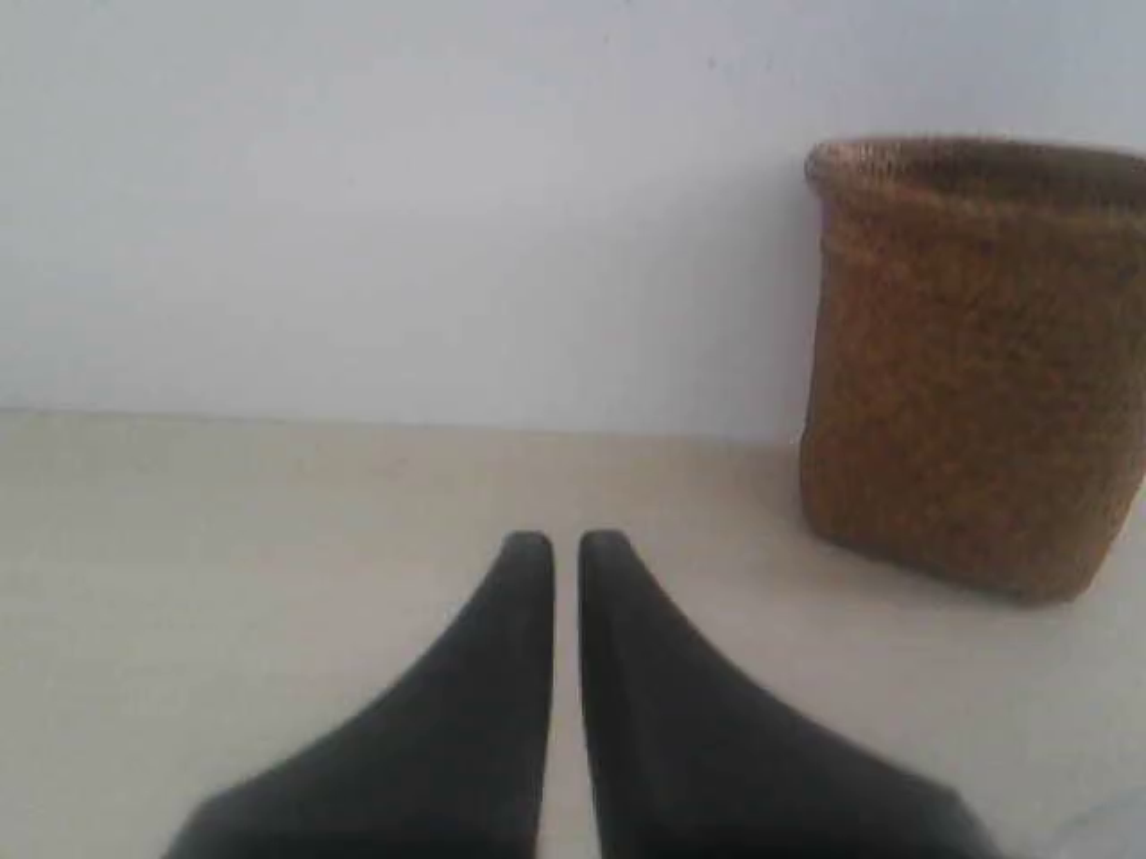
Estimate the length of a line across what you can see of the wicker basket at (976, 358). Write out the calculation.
Real size: about 29.4 cm
Edges: (969, 588), (978, 139)
Apparent size = sqrt((978 - 969)^2 + (588 - 139)^2) = 449 px
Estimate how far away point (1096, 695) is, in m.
0.446
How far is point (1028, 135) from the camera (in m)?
0.596
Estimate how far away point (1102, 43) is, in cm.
57.0
